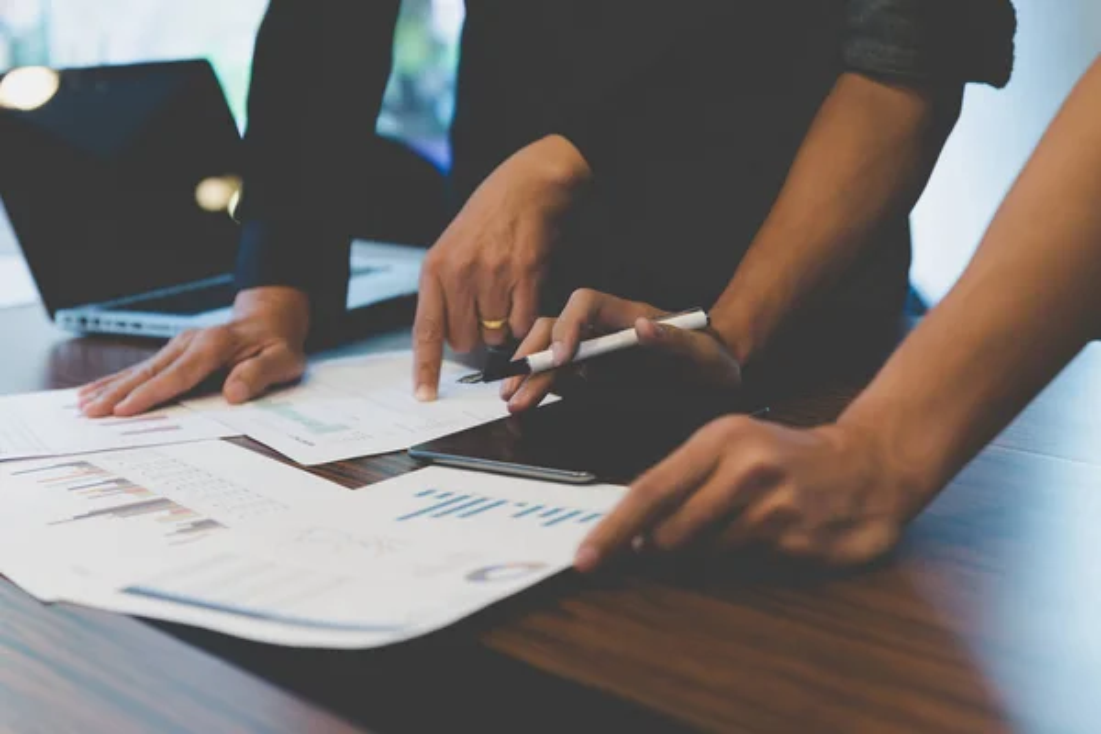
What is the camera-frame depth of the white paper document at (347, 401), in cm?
94.6
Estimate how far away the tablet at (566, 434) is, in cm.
80.7
